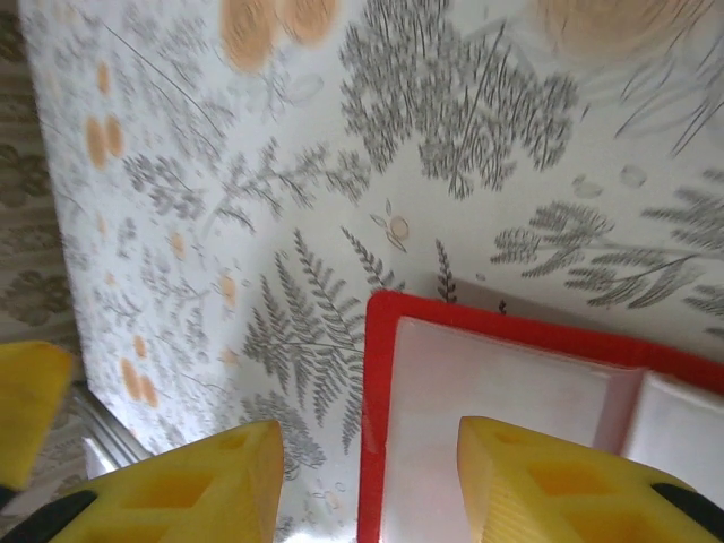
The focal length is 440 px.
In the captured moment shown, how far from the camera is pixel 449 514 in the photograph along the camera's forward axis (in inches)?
5.48

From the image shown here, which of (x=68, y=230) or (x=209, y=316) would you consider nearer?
(x=209, y=316)

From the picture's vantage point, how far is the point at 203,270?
0.847 feet

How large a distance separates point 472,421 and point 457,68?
9.8 centimetres

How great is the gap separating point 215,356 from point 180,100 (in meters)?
0.149

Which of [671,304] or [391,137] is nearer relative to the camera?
[671,304]

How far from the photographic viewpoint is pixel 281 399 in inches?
8.97

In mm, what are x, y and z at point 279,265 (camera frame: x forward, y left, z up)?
(205, 40, 3)

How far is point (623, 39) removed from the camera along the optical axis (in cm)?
9.9

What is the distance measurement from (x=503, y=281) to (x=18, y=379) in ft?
0.581

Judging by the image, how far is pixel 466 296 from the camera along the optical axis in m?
0.141

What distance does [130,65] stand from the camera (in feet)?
0.883

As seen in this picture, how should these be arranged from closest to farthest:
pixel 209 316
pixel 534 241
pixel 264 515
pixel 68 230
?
pixel 264 515 → pixel 534 241 → pixel 209 316 → pixel 68 230

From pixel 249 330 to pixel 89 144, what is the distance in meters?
0.233

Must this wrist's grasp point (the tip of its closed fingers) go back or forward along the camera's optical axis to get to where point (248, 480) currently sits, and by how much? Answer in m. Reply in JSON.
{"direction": "back", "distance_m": 0.023}

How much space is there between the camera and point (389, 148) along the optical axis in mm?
150

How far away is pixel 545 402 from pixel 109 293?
0.385m

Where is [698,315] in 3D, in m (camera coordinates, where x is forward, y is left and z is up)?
(0.100, -0.076, -0.010)

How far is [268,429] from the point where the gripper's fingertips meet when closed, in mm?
23

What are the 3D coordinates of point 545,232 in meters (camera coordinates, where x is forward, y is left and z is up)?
(0.120, -0.049, 0.011)

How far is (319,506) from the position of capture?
224 mm

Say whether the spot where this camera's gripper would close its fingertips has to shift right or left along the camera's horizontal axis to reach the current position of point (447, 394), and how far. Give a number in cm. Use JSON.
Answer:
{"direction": "right", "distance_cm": 2.3}

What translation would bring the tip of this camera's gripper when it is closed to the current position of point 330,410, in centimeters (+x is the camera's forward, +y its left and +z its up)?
(10.8, 1.7, -2.8)

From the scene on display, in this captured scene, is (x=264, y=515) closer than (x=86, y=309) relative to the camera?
Yes

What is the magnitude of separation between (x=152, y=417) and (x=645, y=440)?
37.6 cm

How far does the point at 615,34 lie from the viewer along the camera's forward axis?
0.328 feet

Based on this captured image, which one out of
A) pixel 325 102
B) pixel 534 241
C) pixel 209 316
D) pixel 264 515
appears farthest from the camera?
pixel 209 316
